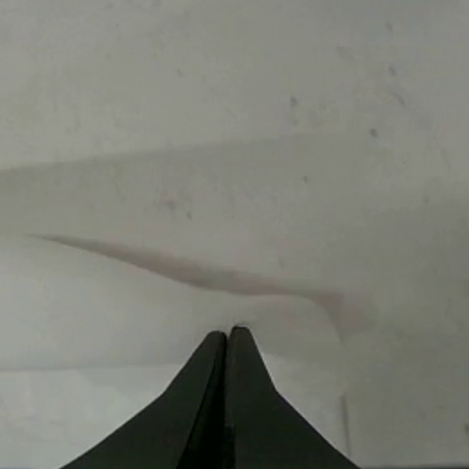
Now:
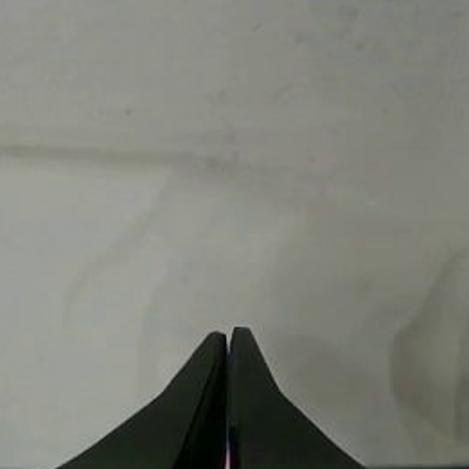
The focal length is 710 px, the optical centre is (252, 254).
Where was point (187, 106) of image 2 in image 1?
[82, 338]
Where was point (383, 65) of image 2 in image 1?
[221, 317]
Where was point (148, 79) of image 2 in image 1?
[48, 315]
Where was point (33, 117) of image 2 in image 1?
out of view
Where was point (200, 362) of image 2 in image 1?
on the gripper
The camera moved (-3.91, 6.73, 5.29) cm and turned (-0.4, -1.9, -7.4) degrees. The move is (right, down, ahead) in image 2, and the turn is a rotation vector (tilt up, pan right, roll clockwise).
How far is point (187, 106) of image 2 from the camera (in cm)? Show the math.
Same point in image 1: (82, 338)
Lens distortion: small
With the camera's turn undone = (82, 338) rotated by (0.4, 1.9, 7.4) degrees = (98, 311)
Parallax in y = 311 - 106 = 205 px
Pixels from centre = 311 - 254 = 57 px
Depth = (focal length * move down - pixels from centre * move ahead) / parallax = (710 * 6.73 - 57 * 5.29) / 205 = (4778.3 - 301.53) / 205 = 4476.77 / 205 = 21.8 cm
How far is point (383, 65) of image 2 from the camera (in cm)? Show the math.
Same point in image 1: (221, 317)
Lens distortion: small
With the camera's turn undone = (221, 317) rotated by (0.4, 1.9, 7.4) degrees = (237, 309)
Parallax in y = 309 - 65 = 244 px
Pixels from centre = 309 - 254 = 55 px
Depth = (focal length * move down - pixels from centre * move ahead) / parallax = (710 * 6.73 - 55 * 5.29) / 244 = (4778.3 - 290.95) / 244 = 4487.35 / 244 = 18.4 cm
